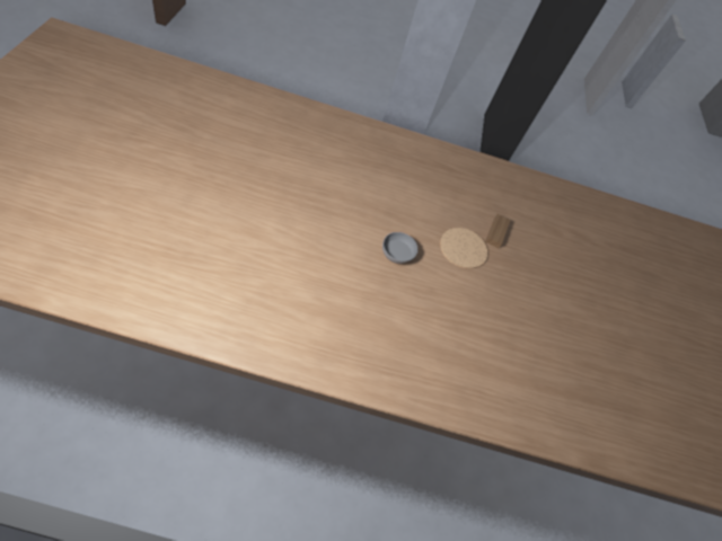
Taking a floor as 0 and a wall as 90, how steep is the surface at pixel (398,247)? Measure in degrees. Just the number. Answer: 1
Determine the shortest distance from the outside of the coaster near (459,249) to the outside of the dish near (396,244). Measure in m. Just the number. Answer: 0.057
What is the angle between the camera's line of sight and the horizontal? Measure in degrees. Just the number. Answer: 55
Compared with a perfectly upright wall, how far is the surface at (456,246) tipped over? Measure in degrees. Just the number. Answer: 90
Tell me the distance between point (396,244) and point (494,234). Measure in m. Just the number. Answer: 0.194
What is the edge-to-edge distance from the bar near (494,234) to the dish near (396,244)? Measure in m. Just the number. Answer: 0.150
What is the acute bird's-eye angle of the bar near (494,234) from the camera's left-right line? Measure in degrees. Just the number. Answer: 66
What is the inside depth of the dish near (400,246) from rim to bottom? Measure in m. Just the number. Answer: 0.017
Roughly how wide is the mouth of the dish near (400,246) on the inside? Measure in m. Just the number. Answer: 0.060
